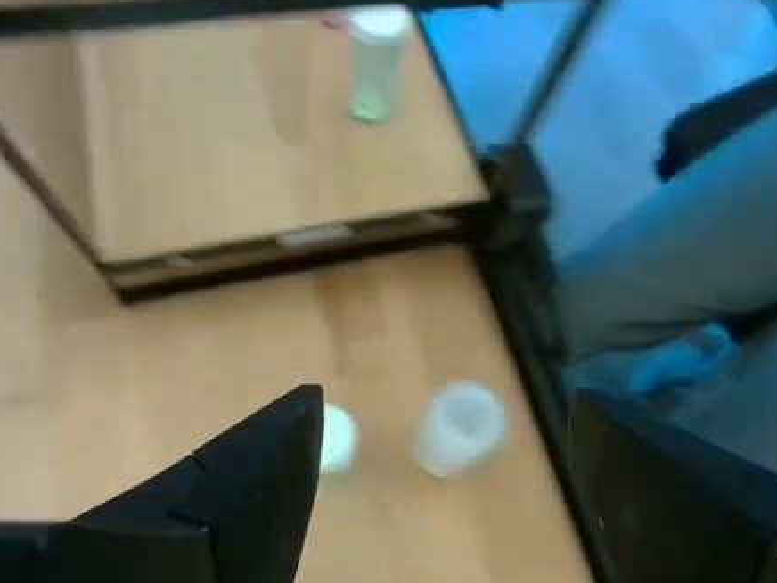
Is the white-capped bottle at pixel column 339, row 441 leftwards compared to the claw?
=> yes
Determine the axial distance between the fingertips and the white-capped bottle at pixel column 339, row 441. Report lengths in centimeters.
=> roughly 10.5 centimeters
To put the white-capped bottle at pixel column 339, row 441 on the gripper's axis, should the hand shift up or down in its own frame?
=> down
